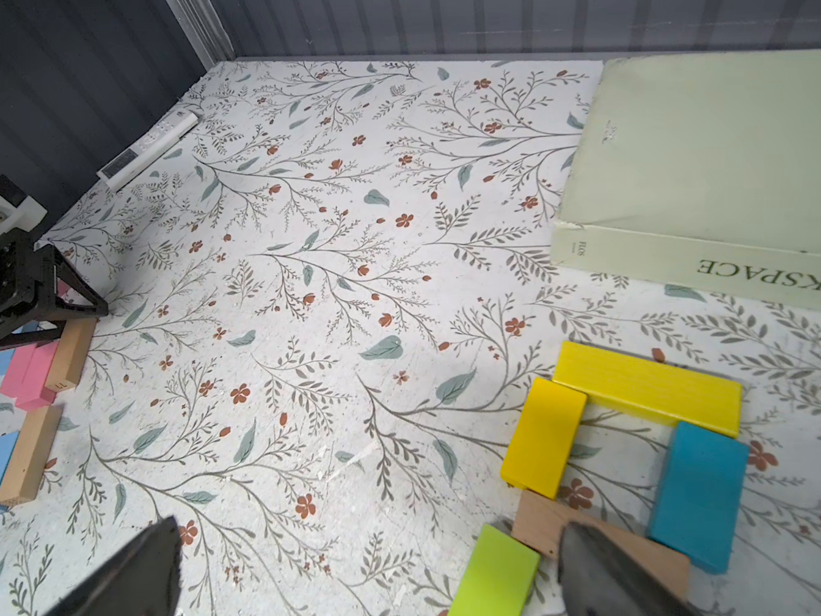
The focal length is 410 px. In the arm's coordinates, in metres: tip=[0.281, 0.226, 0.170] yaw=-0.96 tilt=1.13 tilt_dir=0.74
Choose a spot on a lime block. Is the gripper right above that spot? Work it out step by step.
Lime block: pixel (490, 601)
Spot straight below the gripper: (455, 603)
Error right in the image ≈ 0.018 m
Error up in the image ≈ 0.000 m
Image right, in the arm's axes = (cos(yaw), sin(yaw)) = (cos(-0.96), sin(-0.96)) = (0.574, -0.819)
Image up, in the arm's axes = (-sin(yaw), cos(yaw)) = (0.819, 0.574)
Move = error right * image right + error up * image up = 0.018 * (0.574, -0.819) + 0.000 * (0.819, 0.574) = (0.010, -0.015) m
Goal = tip + move = (0.281, 0.226) + (0.010, -0.015) = (0.291, 0.211) m
Length of the move = sqrt(0.010^2 + (-0.015)^2) = 0.018 m
Lined up (within 0.02 m)? 0.018 < 0.02, so yes
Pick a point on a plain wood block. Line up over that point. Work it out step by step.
Plain wood block: pixel (536, 522)
Spot straight below the gripper: (455, 603)
Error right in the image ≈ 0.046 m
Error up in the image ≈ 0.031 m
Image right, in the arm's axes = (cos(yaw), sin(yaw)) = (cos(-0.96), sin(-0.96)) = (0.574, -0.819)
Image up, in the arm's axes = (-sin(yaw), cos(yaw)) = (0.819, 0.574)
Move = error right * image right + error up * image up = 0.046 * (0.574, -0.819) + 0.031 * (0.819, 0.574) = (0.052, -0.020) m
Goal = tip + move = (0.281, 0.226) + (0.052, -0.020) = (0.333, 0.206) m
Length of the move = sqrt(0.052^2 + (-0.020)^2) = 0.056 m
Lined up before the move (within 0.02 m)? 0.056 >= 0.02, so no
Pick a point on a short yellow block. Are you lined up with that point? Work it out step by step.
Short yellow block: pixel (545, 436)
Spot straight below the gripper: (455, 603)
Error right in the image ≈ 0.060 m
Error up in the image ≈ 0.072 m
Image right, in the arm's axes = (cos(yaw), sin(yaw)) = (cos(-0.96), sin(-0.96)) = (0.574, -0.819)
Image up, in the arm's axes = (-sin(yaw), cos(yaw)) = (0.819, 0.574)
Move = error right * image right + error up * image up = 0.060 * (0.574, -0.819) + 0.072 * (0.819, 0.574) = (0.093, -0.008) m
Goal = tip + move = (0.281, 0.226) + (0.093, -0.008) = (0.374, 0.218) m
Length of the move = sqrt(0.093^2 + (-0.008)^2) = 0.093 m
Lined up (within 0.02 m)? 0.093 >= 0.02, so no
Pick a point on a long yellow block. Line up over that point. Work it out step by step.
Long yellow block: pixel (650, 391)
Spot straight below the gripper: (455, 603)
Error right in the image ≈ 0.121 m
Error up in the image ≈ 0.090 m
Image right, in the arm's axes = (cos(yaw), sin(yaw)) = (cos(-0.96), sin(-0.96)) = (0.574, -0.819)
Image up, in the arm's axes = (-sin(yaw), cos(yaw)) = (0.819, 0.574)
Move = error right * image right + error up * image up = 0.121 * (0.574, -0.819) + 0.090 * (0.819, 0.574) = (0.143, -0.047) m
Goal = tip + move = (0.281, 0.226) + (0.143, -0.047) = (0.424, 0.179) m
Length of the move = sqrt(0.143^2 + (-0.047)^2) = 0.151 m
Lined up before the move (within 0.02 m)? 0.151 >= 0.02, so no
